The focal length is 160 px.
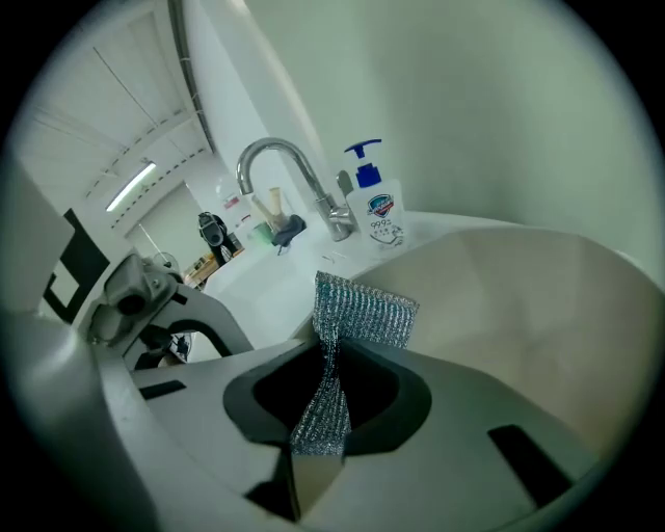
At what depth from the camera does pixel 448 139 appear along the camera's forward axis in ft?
0.674

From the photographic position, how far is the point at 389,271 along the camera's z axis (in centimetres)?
12.3

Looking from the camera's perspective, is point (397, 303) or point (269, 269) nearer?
point (397, 303)

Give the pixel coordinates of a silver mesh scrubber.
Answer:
(364,309)

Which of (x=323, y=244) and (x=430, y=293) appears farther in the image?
(x=323, y=244)

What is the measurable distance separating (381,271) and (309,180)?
0.262 meters

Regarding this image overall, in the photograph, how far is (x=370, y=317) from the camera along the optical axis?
115 mm

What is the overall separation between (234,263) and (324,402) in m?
0.703

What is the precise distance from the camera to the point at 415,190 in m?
0.334

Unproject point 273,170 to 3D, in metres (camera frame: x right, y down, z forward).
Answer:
(-0.244, -0.390, 0.588)

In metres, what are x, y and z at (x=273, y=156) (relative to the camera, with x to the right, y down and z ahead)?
(-0.213, -0.394, 0.496)

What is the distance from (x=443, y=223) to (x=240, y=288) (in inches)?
24.36

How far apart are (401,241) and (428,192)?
0.633 feet

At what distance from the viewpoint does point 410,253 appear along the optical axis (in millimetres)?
121

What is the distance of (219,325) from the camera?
101 mm

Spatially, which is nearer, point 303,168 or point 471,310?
point 471,310

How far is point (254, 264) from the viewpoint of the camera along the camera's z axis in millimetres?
557

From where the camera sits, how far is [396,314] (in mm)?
118
